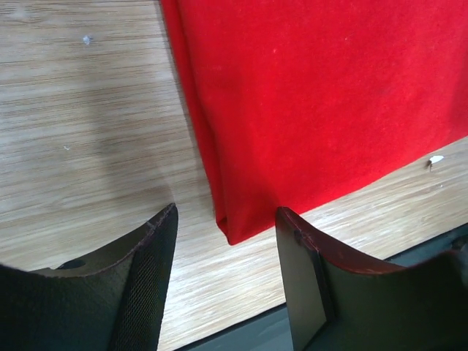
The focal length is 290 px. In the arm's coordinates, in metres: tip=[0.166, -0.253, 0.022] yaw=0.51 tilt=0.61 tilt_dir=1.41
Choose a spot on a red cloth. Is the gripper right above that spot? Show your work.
Red cloth: pixel (316, 96)
Going straight down, the gripper lands at: (226, 210)
Error right in the image ~ 0.050 m
Error up in the image ~ 0.056 m
Image right, in the arm's axes = (cos(yaw), sin(yaw)) = (cos(0.51), sin(0.51)) = (0.873, 0.488)
Image up, in the arm's axes = (-sin(yaw), cos(yaw)) = (-0.488, 0.873)
Move = error right * image right + error up * image up = 0.050 * (0.873, 0.488) + 0.056 * (-0.488, 0.873) = (0.016, 0.073) m
Target = tip + move = (0.166, -0.253) + (0.016, 0.073) = (0.182, -0.180) m
Distance to move = sqrt(0.016**2 + 0.073**2) = 0.075 m
Lined up (within 0.02 m)? 0.075 >= 0.02, so no
